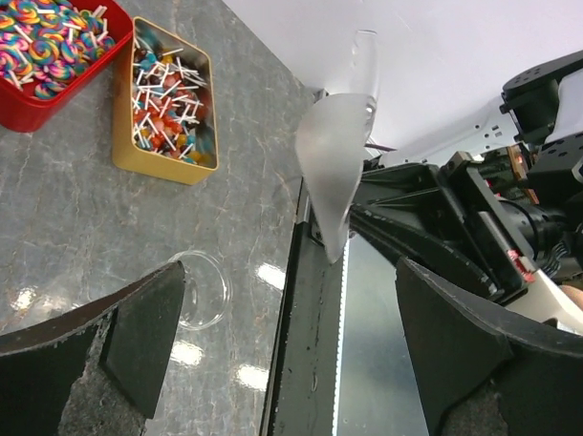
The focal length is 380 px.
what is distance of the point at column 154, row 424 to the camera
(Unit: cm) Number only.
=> 37.1
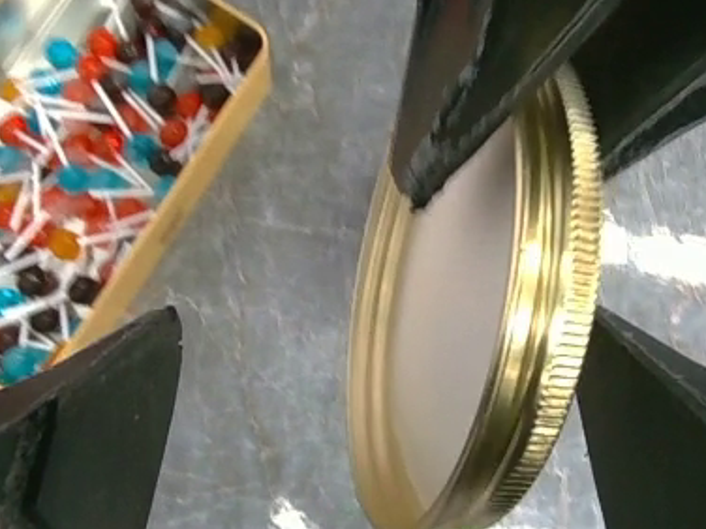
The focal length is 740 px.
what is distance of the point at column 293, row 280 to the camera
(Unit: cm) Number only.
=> 36.7
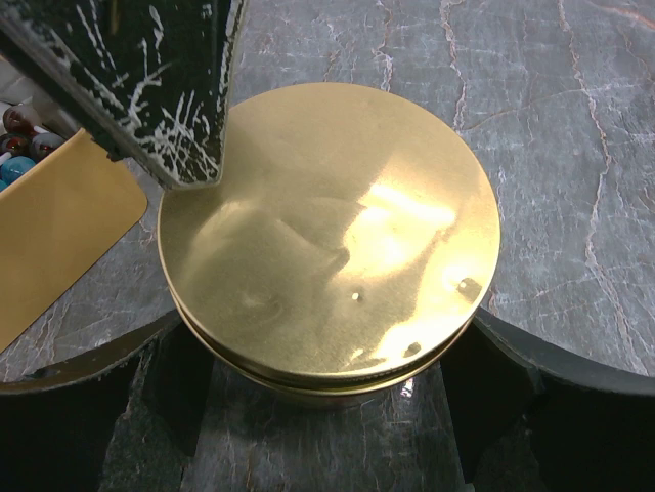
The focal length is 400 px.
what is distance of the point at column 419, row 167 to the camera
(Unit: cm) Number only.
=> 10.1
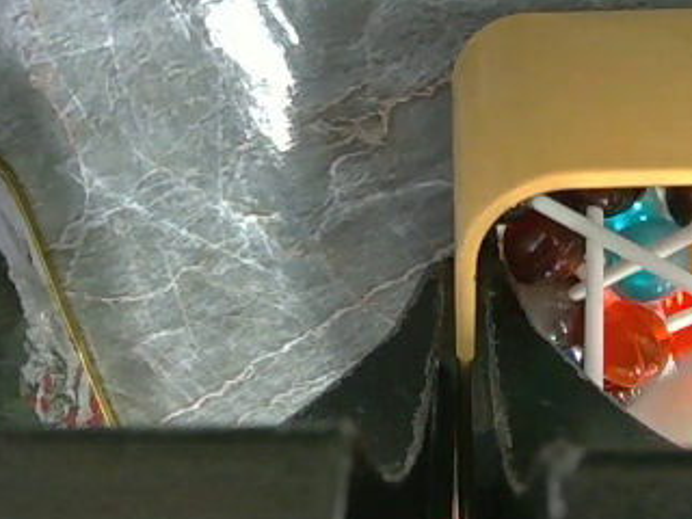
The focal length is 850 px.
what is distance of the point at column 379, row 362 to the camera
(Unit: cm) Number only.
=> 10.0
